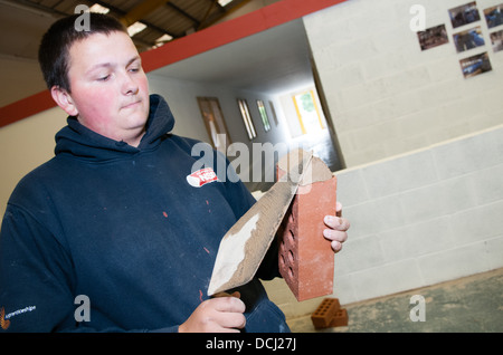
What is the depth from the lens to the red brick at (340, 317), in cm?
268.0
